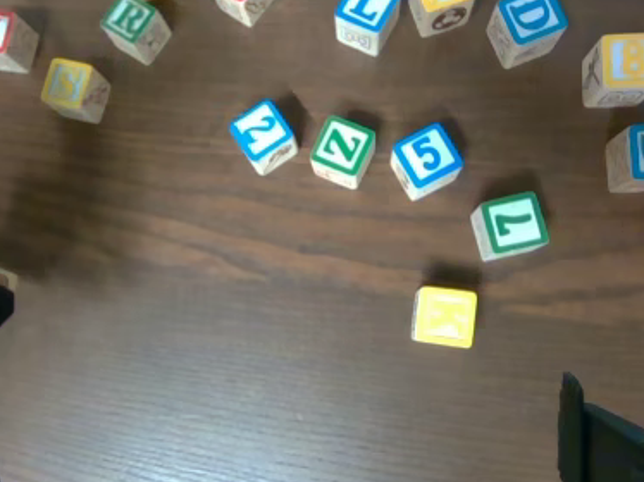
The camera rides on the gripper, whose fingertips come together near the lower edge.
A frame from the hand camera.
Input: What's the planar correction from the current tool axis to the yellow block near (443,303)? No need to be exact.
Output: Move the gripper 4 inches right and 3 inches down.
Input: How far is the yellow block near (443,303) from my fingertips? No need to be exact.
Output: Estimated at 9 inches.
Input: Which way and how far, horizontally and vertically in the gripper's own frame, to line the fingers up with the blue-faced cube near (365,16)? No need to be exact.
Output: It's 2 inches right and 3 inches up.
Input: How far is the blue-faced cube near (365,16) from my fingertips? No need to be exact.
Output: Estimated at 12 inches.
